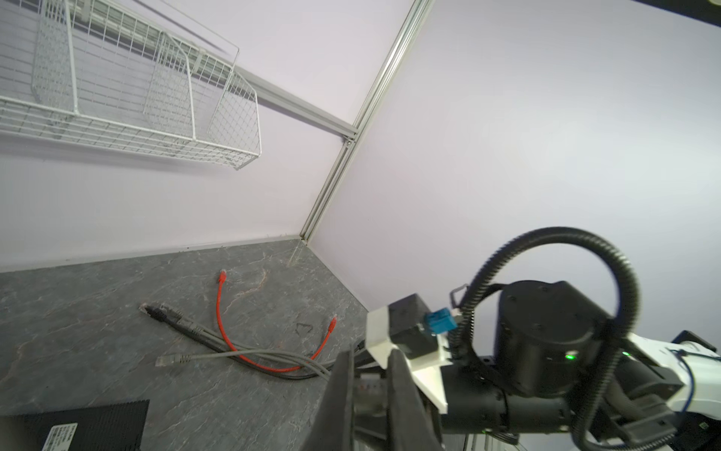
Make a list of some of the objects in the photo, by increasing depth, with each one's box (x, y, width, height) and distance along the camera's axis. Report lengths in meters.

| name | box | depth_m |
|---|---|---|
| black cable | [487, 432, 33, 14] | 0.213 |
| black cable | [143, 306, 175, 74] | 0.436 |

